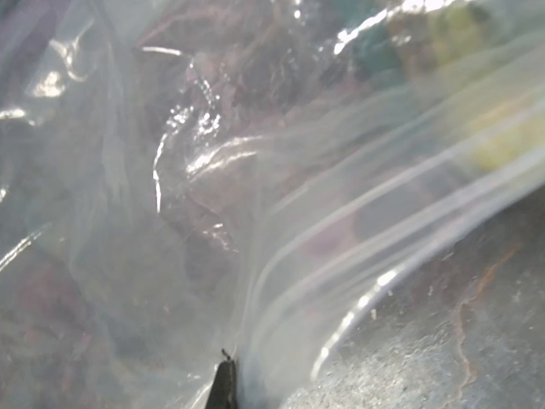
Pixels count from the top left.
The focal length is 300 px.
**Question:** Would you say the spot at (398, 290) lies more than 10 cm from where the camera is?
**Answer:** yes

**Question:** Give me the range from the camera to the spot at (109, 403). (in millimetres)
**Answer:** Estimated at 178 mm.

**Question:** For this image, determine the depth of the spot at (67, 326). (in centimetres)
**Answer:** Around 18.1 cm.

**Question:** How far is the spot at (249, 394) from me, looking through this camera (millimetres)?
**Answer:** The spot at (249, 394) sits about 78 mm away.

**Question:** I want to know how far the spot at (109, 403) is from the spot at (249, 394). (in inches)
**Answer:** About 6.2 in apart.

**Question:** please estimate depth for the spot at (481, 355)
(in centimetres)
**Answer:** Looks like 23.3 cm.

